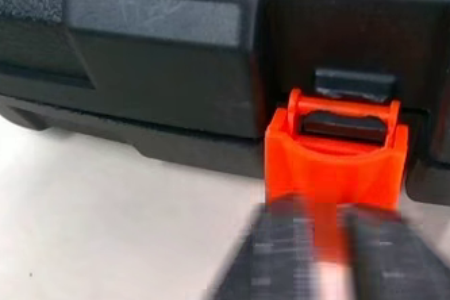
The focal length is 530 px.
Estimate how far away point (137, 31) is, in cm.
10.3
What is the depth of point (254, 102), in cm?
11.0
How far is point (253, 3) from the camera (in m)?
0.10
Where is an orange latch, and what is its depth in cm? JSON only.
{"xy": [322, 168], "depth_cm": 10.3}
